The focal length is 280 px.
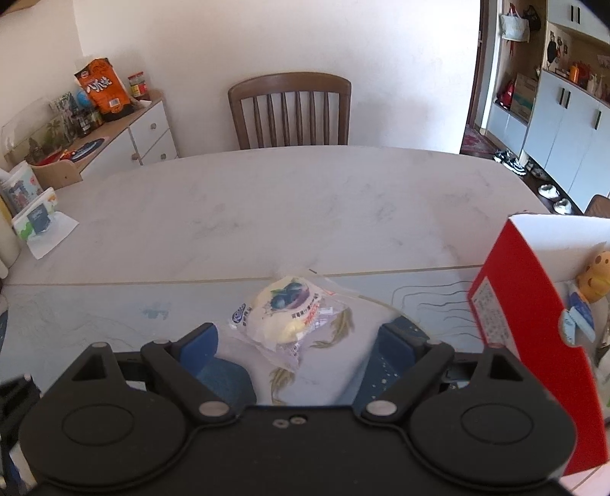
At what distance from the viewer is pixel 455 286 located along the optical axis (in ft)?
0.895

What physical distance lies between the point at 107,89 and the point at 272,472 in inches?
43.73

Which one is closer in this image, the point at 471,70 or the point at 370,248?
the point at 370,248

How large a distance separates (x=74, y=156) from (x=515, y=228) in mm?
945

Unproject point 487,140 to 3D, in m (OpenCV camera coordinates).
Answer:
(1.887, -1.207, 2.204)

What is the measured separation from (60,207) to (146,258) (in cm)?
36.7

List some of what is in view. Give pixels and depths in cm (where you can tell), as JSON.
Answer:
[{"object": "tissue box", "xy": [36, 219]}, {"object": "wooden chair", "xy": [290, 111], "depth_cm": 99.1}, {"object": "sideboard", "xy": [145, 130], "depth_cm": 82.1}, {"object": "red box", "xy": [515, 305], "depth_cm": 17.8}, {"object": "orange snack bag", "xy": [101, 88], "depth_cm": 66.6}, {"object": "yellow toy", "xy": [595, 275]}]

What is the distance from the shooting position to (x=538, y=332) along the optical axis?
0.480ft

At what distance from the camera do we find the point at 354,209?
1.192 feet

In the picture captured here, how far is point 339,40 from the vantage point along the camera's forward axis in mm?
791

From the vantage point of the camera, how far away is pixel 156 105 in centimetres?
86.1

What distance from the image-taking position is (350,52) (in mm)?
822

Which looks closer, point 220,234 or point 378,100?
point 220,234

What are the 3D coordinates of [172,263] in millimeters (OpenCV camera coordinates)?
(-152, 3, 318)

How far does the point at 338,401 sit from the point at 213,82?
1.114 m

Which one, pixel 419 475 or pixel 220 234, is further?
pixel 220 234

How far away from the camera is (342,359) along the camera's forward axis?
23.2 cm

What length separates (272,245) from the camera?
1.074 ft
